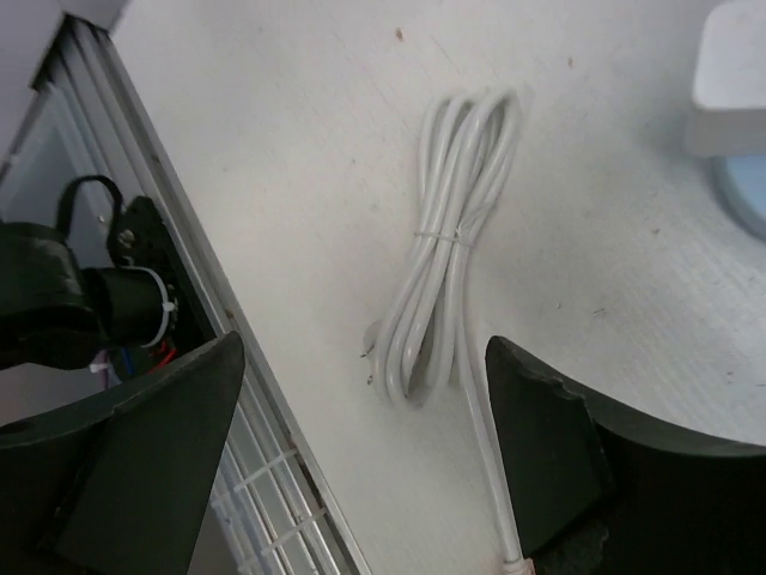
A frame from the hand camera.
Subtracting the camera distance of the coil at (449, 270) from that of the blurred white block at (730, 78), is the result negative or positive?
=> Negative
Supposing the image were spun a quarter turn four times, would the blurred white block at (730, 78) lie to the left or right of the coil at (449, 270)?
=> Right
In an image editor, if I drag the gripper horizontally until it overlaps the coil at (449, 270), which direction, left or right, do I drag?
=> Right
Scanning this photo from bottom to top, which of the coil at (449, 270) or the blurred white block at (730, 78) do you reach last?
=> The blurred white block
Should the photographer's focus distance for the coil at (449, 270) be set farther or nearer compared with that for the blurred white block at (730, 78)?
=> Farther
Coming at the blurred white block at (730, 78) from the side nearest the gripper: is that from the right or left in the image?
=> Left
